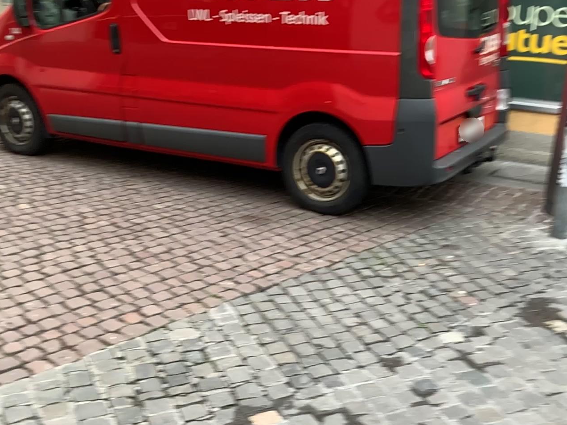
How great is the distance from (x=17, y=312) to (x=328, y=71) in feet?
7.86

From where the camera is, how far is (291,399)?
2.69 metres

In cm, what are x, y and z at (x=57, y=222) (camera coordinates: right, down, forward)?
(-145, 6, 462)

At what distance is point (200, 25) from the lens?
495cm

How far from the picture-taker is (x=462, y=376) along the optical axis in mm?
2881

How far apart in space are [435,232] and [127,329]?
2.26 m

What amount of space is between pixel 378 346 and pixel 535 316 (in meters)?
0.88

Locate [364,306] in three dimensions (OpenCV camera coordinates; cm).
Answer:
(41, 47, 353)

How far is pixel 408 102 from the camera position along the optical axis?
14.5 feet

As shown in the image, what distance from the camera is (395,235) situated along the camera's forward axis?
4563 millimetres

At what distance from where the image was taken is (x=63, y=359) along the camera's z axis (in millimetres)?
2940

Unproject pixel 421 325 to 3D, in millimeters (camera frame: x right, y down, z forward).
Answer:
(650, 535, 3327)

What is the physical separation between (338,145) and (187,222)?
3.64 ft

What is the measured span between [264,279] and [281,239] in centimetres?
63

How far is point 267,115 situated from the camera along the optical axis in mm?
4799

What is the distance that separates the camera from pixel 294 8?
14.9 ft

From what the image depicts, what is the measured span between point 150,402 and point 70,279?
131 centimetres

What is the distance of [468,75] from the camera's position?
459 cm
